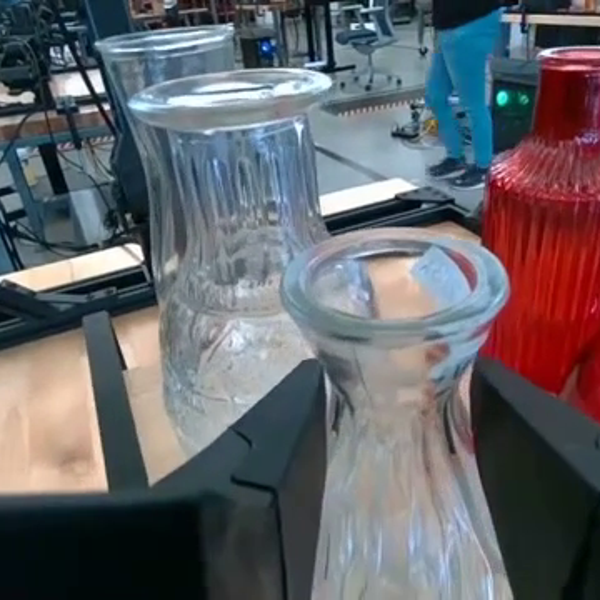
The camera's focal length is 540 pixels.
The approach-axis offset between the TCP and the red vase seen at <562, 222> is 9.0cm.
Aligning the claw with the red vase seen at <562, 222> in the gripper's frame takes 6.6cm to the right and 1.3cm up.
